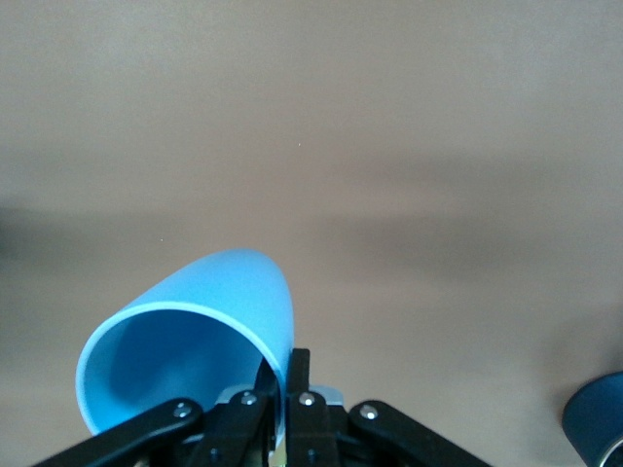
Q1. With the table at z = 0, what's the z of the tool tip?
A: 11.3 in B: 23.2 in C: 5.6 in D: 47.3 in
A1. A: 11.3 in

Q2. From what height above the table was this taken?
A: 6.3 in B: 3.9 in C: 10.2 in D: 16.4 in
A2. D: 16.4 in

